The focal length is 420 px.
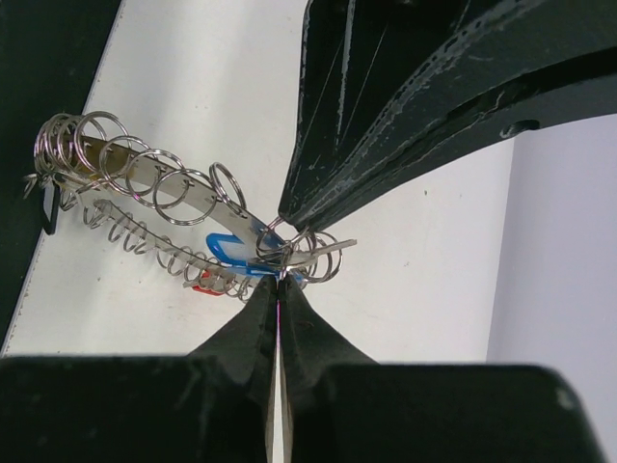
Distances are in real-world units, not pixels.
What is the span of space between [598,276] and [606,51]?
2.261 ft

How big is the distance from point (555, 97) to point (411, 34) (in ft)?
0.123

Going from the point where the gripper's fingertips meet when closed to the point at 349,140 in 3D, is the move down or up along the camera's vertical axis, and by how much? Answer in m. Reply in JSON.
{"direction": "up", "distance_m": 0.046}

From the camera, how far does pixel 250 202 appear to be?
1.186ft

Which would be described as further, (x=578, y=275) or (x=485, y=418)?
(x=578, y=275)

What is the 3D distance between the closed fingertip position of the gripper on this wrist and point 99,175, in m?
0.082

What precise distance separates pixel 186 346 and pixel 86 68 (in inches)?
8.35

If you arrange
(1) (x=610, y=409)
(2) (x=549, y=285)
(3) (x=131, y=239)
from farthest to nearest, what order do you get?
1. (2) (x=549, y=285)
2. (1) (x=610, y=409)
3. (3) (x=131, y=239)

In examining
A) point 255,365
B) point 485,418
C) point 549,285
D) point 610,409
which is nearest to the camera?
point 485,418

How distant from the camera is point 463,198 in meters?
0.644

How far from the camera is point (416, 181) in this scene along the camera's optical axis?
55.4 cm

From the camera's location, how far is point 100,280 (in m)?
0.274

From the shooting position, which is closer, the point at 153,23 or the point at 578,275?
the point at 153,23

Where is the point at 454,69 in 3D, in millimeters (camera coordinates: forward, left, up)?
(93, -32, 35)

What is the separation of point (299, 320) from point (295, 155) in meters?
0.069

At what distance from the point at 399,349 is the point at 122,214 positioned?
1.254 ft

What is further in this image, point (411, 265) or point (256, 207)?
point (411, 265)

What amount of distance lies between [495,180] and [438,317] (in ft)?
0.918

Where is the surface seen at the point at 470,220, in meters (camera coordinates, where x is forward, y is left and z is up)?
(0.665, -0.252, 0.017)

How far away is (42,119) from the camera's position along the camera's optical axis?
249 millimetres

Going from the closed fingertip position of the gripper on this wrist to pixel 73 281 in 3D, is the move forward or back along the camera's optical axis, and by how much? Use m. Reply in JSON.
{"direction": "forward", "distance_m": 0.113}

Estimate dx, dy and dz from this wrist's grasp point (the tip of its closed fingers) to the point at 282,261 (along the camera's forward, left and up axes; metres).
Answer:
(0.002, -0.002, 0.008)

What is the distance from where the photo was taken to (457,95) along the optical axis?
102 mm

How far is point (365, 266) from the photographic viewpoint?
0.478m

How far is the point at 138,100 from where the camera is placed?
0.292m

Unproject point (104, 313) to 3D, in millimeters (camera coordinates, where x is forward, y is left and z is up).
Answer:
(276, 140, -56)

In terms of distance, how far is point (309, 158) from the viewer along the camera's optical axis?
140 mm
